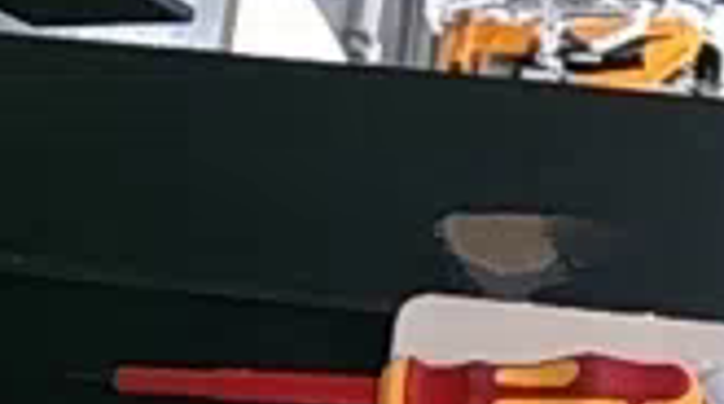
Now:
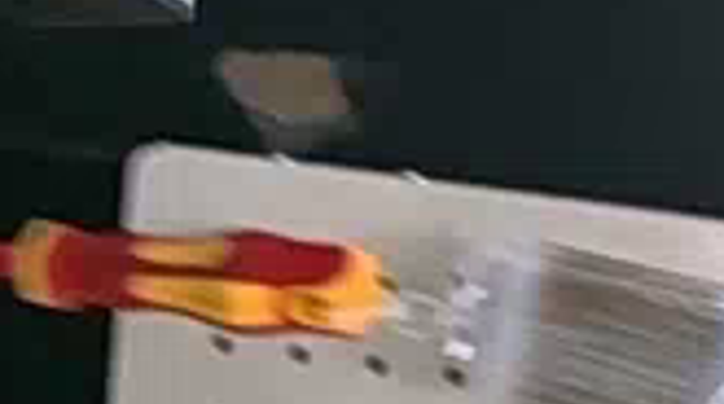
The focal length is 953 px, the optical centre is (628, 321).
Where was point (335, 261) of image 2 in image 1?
[675, 377]
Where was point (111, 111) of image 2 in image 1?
[363, 264]
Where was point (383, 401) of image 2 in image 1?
out of view
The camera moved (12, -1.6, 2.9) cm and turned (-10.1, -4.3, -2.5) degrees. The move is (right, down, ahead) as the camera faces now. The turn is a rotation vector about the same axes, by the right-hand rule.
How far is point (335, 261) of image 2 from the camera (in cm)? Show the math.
In image 1: (675, 377)
Lens distortion: small
Without the rotation = (675, 377) rotated by (10.1, 4.3, 2.5) degrees = (749, 212)
Disparity in x = 749 - 335 = 414 px
Pixels from centre = 749 - 628 = 121 px
Depth = (focal length · move right - pixels from centre · move ahead) / disparity = (953 · 12 - 121 · 2.9) / 414 = (11436 - 350.9) / 414 = 11085.1 / 414 = 26.8 cm
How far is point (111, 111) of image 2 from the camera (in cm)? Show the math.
In image 1: (363, 264)
Lens distortion: small
Without the rotation = (363, 264) rotated by (10.1, 4.3, 2.5) degrees = (439, 84)
Disparity in x = 439 - 111 = 328 px
Pixels from centre = 439 - 628 = -189 px
Depth = (focal length · move right - pixels from centre · move ahead) / disparity = (953 · 12 - (-189) · 2.9) / 328 = (11436 - (-548.1)) / 328 = 11984.1 / 328 = 36.5 cm
